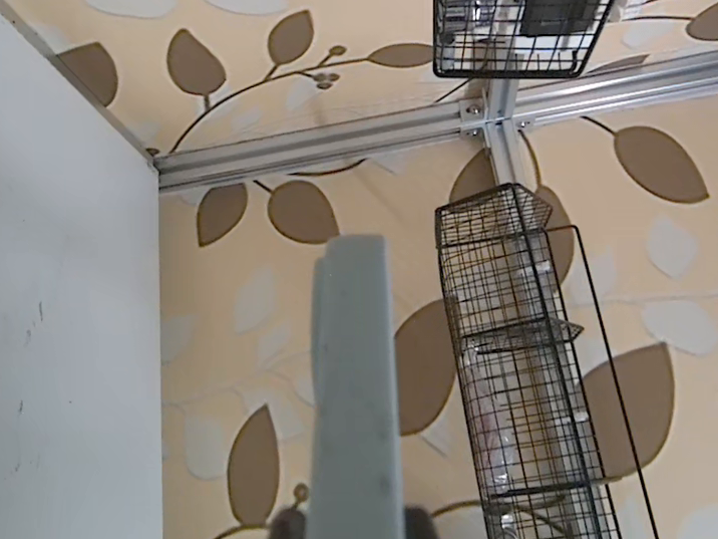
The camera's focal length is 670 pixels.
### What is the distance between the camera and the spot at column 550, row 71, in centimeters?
39.6

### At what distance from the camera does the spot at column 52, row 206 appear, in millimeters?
531

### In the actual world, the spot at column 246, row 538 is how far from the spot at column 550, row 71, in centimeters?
55.0

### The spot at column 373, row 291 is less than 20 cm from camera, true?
Yes.

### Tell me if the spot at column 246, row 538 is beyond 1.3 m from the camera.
No.

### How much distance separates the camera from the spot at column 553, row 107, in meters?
0.788

